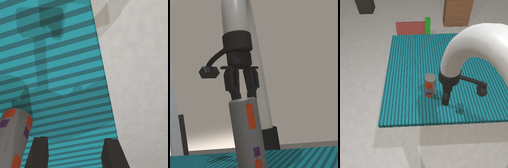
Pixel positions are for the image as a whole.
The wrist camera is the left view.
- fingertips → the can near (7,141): 12 cm.
